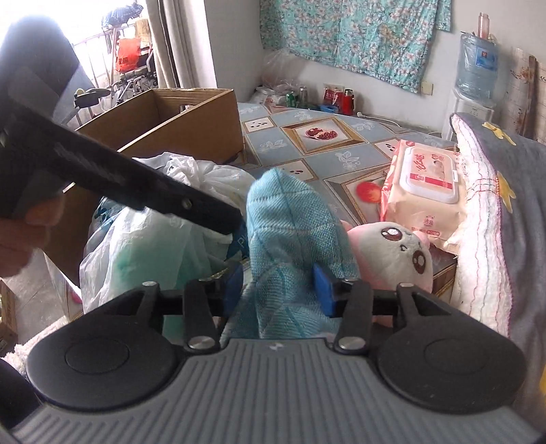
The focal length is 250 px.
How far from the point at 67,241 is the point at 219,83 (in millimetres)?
1645

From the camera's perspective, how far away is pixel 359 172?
393mm

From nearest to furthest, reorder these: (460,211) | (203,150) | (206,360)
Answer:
(206,360) < (460,211) < (203,150)

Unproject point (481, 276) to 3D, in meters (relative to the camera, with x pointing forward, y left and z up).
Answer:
(0.176, -0.190, -0.061)

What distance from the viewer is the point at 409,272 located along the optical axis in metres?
0.17

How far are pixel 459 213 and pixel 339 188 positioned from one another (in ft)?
0.58

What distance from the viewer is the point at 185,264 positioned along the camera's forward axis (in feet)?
0.64

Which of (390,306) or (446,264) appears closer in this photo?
(390,306)

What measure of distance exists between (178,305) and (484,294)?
0.775 ft

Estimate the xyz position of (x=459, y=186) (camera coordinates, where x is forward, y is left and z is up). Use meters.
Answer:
(0.270, -0.236, 0.033)

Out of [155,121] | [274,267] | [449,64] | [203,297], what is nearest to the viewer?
[203,297]

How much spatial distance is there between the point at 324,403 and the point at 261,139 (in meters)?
0.50

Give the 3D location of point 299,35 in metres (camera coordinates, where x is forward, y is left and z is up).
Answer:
(1.608, -0.165, 1.338)

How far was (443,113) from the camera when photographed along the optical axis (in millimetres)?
1346

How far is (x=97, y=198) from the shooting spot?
0.805 feet

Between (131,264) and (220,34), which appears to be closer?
(131,264)

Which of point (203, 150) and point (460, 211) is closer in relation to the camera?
point (460, 211)

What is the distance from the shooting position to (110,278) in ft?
0.56

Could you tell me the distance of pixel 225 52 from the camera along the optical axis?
1.51m

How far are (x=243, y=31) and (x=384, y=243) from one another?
1.98 metres

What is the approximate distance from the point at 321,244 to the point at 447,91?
1.74 m

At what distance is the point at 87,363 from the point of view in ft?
0.13

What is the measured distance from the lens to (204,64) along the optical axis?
4.972 ft
